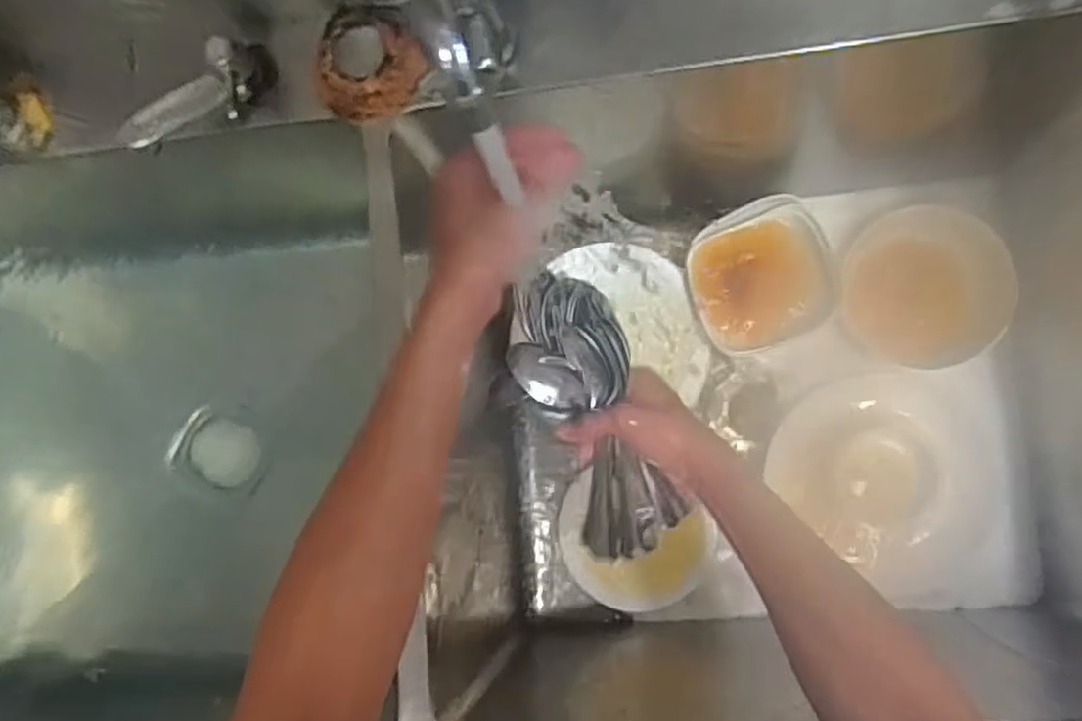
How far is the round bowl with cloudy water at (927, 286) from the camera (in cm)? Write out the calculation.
Opposite edges: (838, 286), (1018, 286)
Physical size ≈ 21.0 cm
Size in the image = 1018 - 838 = 180 px
Focal length ≈ 720 px
Depth = focal length · physical size / size in the image = 720 · 21.0 / 180 = 84.0 cm
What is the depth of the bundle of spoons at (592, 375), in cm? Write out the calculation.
Opposite edges: (534, 275), (654, 549)
Physical size ≈ 23.8 cm
Size in the image = √((654 - 534)² + (549 - 275)²) = 299 px
Depth = focal length · physical size / size in the image = 720 · 23.8 / 299 = 57.3 cm
